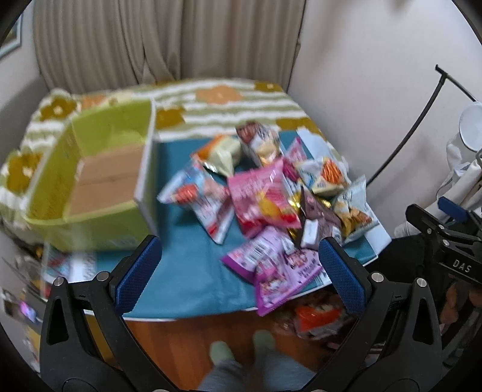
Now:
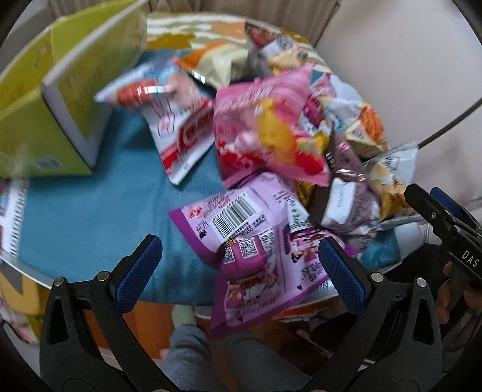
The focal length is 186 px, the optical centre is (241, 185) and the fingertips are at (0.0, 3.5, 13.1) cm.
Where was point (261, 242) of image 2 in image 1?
[272, 261]
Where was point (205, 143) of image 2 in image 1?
[229, 215]
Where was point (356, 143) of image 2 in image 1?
[320, 192]
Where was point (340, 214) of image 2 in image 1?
[311, 239]
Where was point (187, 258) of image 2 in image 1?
[235, 282]
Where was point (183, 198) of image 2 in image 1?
[224, 250]
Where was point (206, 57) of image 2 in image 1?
[213, 152]
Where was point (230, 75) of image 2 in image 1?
[232, 163]
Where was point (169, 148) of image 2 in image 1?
[213, 224]
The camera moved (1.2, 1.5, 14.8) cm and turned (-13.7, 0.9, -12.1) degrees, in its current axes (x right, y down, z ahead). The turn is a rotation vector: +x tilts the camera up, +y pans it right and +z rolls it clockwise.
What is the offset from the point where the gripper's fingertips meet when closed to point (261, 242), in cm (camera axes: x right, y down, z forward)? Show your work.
Same point in image 1: (272, 261)
Lens distortion: too large to triangulate
Estimated depth: about 13.9 cm
Right of the camera = (x - centre x) * depth / focal length = (261 - 241) * 13.9 / 186 = 1.5 cm
Down from the camera = (y - centre y) * depth / focal length = (242 - 185) * 13.9 / 186 = 4.3 cm
Offset = (right, down, depth) - fingertips = (1.5, 4.3, 13.9) - (0.0, 3.5, 13.1) = (1.5, 0.8, 0.8) cm
Between the fingers? maybe
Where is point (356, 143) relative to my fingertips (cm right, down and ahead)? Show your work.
Same point in image 1: (320, 192)
Lens distortion: too large to triangulate
Estimated depth: about 19.8 cm
Right of the camera: about 14.5 cm
Down from the camera: about -5.4 cm
Offset = (right, down, depth) - fingertips = (14.5, -5.4, 19.8) - (0.0, 3.5, 13.1) = (14.5, -8.9, 6.7) cm
Between the fingers? no
